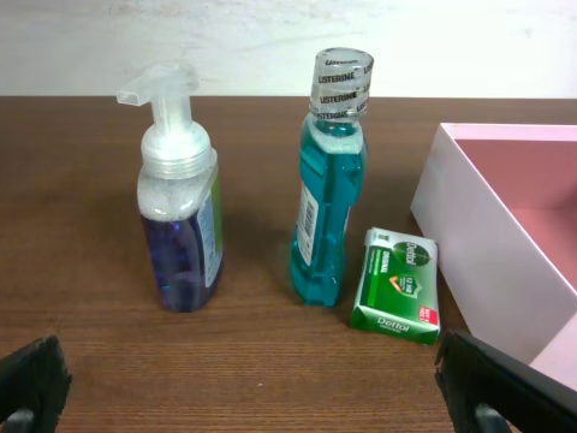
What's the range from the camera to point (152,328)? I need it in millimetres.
I'd estimate 268 millimetres.

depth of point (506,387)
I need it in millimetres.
The camera is 74 millimetres from point (506,387).

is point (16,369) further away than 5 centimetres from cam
yes

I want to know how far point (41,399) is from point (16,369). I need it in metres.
About 0.013 metres apart.

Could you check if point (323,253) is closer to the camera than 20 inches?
yes

